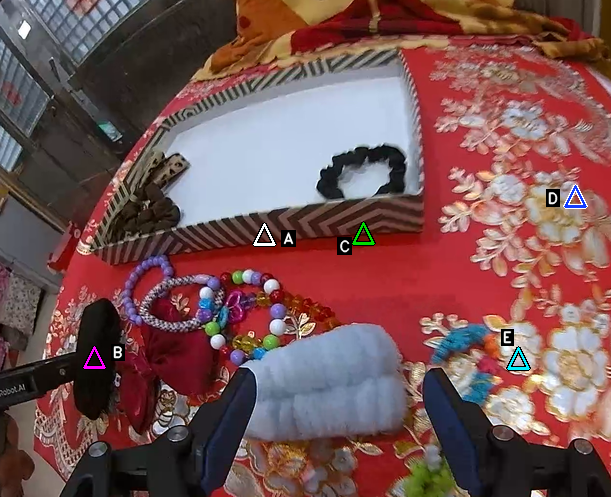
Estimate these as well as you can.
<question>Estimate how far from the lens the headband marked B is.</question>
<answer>20.0 centimeters.</answer>
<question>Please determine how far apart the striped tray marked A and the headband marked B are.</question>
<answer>18.5 centimeters.</answer>
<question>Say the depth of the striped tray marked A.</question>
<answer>20.3 centimeters.</answer>
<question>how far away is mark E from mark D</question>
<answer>13.7 centimeters.</answer>
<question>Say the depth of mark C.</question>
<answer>18.9 centimeters.</answer>
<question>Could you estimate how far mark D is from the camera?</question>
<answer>15.0 centimeters.</answer>
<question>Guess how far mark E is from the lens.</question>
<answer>11.7 centimeters.</answer>
